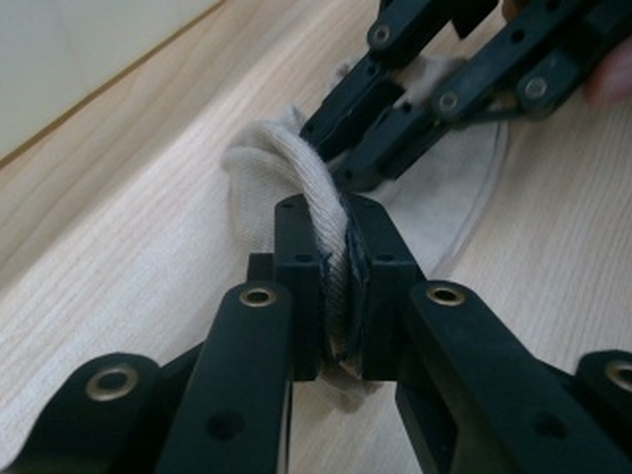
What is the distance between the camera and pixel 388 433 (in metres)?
0.127

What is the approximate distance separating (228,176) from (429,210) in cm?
7.9

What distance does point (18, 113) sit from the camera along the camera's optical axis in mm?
149

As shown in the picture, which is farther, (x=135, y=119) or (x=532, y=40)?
(x=135, y=119)

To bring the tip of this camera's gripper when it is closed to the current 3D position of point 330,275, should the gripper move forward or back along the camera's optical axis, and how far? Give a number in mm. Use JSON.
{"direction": "back", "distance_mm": 20}

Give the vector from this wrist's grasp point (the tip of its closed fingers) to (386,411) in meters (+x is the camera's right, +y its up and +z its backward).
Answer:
(0.017, -0.050, -0.018)

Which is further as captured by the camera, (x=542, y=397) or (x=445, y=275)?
(x=445, y=275)

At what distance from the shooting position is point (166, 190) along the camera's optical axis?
0.526 feet

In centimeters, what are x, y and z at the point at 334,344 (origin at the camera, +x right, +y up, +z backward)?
(0.4, -2.3, -9.4)

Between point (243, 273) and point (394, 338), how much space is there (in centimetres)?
7.7

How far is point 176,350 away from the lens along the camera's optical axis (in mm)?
132

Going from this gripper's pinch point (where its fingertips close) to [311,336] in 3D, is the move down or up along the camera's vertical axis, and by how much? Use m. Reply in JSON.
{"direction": "down", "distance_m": 0.017}

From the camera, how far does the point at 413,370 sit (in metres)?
0.076

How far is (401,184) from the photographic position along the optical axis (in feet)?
0.559

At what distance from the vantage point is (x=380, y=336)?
81 mm

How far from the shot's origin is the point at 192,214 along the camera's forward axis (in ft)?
0.513

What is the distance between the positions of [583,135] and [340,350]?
16.8 centimetres

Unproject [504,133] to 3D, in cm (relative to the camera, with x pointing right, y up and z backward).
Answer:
(8.1, 4.5, -18.9)

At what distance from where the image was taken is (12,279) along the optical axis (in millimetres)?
137

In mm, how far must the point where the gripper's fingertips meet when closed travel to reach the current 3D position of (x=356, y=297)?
29

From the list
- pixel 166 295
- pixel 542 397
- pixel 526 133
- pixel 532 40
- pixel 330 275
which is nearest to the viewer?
pixel 542 397

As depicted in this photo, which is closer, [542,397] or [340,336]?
[542,397]

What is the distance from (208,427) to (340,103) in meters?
0.117

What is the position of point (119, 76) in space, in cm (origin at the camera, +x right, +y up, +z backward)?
(-8.6, 7.1, -18.3)

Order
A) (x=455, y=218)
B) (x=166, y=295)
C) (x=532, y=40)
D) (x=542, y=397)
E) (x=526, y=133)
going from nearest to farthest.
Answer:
(x=542, y=397), (x=532, y=40), (x=166, y=295), (x=455, y=218), (x=526, y=133)

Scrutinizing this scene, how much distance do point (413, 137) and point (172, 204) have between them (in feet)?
0.291

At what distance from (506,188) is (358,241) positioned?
0.114 meters
